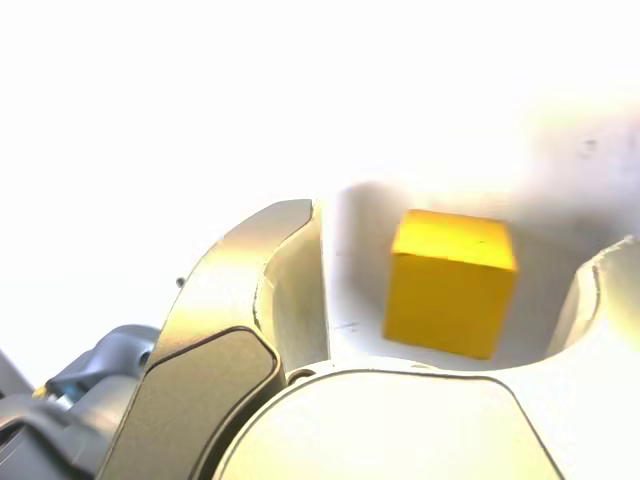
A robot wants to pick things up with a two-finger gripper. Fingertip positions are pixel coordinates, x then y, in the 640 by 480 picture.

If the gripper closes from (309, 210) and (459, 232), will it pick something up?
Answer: No

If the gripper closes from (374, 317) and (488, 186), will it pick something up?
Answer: Yes

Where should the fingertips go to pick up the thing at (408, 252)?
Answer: [[370, 256], [526, 280]]

